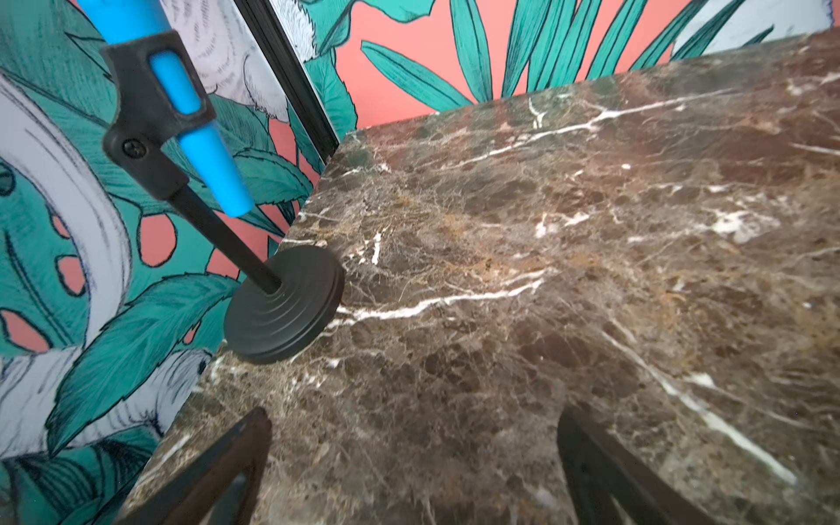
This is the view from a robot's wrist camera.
- To get the tool pointing straight at the microphone, which way do I go and by how much?
(a) left: 0.143 m, down: 0.120 m (b) right: 0.143 m, down: 0.120 m (c) left: 0.143 m, up: 0.120 m (d) right: 0.143 m, up: 0.120 m
- (c) left: 0.143 m, up: 0.120 m
- Can you see if the black stand @ <284, 303> is left of the fingertips?
(a) No (b) Yes
- (b) Yes
